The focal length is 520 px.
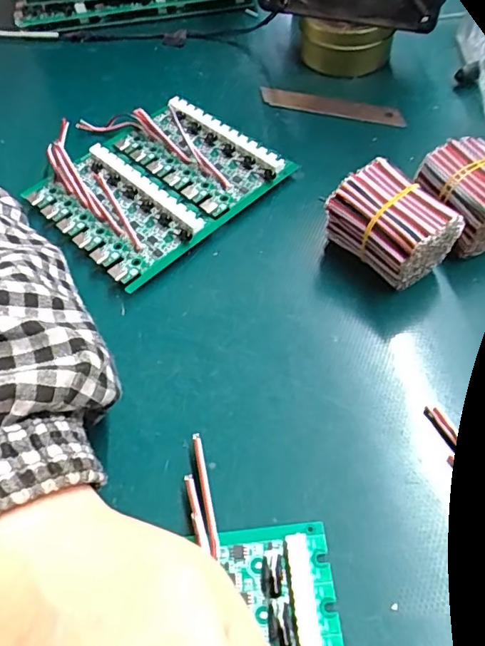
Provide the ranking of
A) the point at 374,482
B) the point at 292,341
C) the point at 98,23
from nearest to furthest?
the point at 374,482, the point at 292,341, the point at 98,23

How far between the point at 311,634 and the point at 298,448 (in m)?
0.068

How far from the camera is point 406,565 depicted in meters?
0.191

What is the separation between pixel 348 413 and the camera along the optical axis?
0.736ft

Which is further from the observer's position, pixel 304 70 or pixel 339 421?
pixel 304 70

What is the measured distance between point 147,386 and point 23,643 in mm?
126

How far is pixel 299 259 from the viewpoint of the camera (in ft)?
0.902

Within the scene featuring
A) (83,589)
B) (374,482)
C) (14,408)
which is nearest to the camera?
(83,589)

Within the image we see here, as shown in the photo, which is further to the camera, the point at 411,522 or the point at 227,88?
the point at 227,88

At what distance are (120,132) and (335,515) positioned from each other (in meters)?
0.257

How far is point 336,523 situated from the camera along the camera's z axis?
200mm

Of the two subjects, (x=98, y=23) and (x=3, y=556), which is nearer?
(x=3, y=556)

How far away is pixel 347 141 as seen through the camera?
0.325 metres

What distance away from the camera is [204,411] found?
9.12 inches

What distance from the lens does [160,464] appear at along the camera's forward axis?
219 millimetres

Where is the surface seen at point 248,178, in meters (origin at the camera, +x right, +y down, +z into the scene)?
(0.003, -0.082, 0.296)

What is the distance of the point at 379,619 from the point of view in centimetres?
18.2

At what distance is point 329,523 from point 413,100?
281 millimetres

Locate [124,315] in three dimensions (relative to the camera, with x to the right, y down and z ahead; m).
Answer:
(-0.060, -0.004, 0.263)

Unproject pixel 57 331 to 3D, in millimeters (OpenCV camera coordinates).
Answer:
(-66, 3, 185)

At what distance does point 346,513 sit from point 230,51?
13.12 inches

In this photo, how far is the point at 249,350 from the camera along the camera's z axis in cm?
24.6

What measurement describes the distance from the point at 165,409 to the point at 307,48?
261 mm
